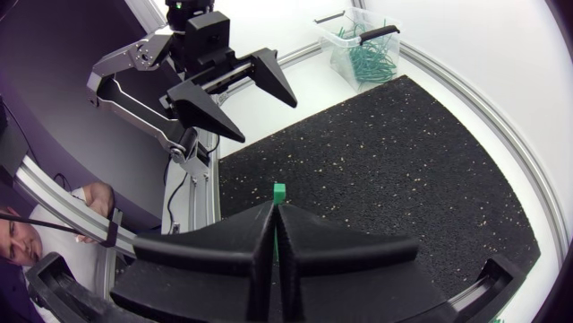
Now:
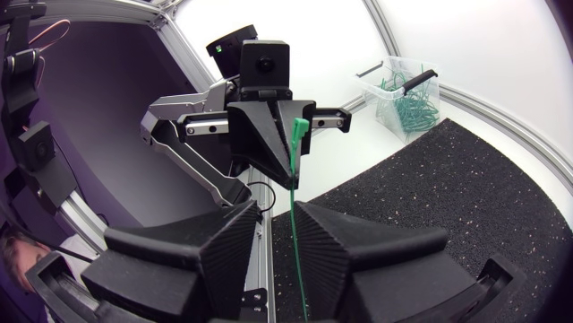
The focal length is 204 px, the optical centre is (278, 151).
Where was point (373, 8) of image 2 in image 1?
out of view
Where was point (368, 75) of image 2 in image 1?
[327, 22]
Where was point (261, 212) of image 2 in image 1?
[208, 154]
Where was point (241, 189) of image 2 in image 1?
[185, 129]
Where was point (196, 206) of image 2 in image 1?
[145, 150]
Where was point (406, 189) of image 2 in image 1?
[354, 137]
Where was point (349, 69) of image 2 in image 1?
[308, 15]
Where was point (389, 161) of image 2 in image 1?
[338, 107]
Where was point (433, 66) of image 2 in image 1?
[397, 23]
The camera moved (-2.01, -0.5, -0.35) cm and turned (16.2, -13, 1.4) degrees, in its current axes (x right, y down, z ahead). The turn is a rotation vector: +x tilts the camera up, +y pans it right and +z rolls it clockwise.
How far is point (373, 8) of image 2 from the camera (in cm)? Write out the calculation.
In image 1: out of view, so can't triangulate
Depth by eye ≈ 58.2 cm
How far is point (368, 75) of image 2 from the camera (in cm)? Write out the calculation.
In image 1: (327, 22)
Lens distortion: too large to triangulate
Depth by eye ≈ 62.2 cm
